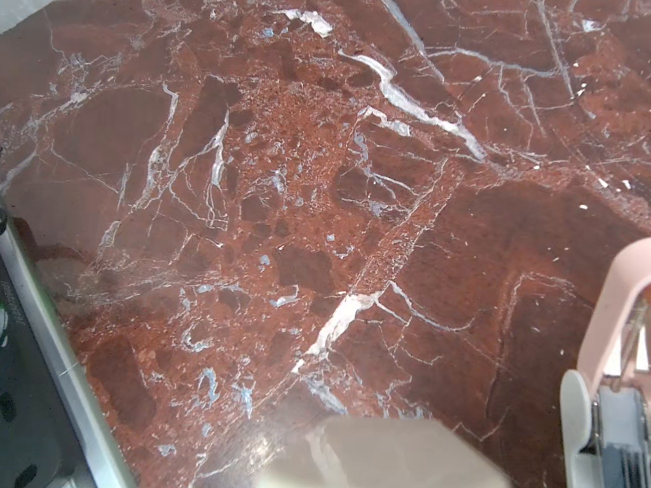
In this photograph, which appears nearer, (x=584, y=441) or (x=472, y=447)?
(x=584, y=441)

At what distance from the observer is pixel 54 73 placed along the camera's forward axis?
319 mm

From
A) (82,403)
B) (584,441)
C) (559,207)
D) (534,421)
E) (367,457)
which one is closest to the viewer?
(367,457)

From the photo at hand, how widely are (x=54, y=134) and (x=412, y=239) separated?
267 millimetres

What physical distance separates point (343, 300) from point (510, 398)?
87 mm

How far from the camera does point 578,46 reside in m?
0.204

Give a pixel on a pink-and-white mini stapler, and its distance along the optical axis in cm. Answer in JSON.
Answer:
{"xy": [621, 423], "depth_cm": 11.6}

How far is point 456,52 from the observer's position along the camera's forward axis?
0.227 metres

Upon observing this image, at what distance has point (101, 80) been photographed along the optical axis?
0.302 meters

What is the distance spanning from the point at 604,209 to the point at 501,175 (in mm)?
53

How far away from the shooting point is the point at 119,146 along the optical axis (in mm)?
269

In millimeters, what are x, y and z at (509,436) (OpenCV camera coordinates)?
(77, 76, 141)

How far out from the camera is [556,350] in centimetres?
14.7

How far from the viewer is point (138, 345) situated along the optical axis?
20.5 centimetres

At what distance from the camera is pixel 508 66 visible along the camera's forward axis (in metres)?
0.212

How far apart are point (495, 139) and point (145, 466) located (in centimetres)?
23.5

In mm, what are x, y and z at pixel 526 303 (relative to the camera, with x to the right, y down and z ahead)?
(95, 26, 158)
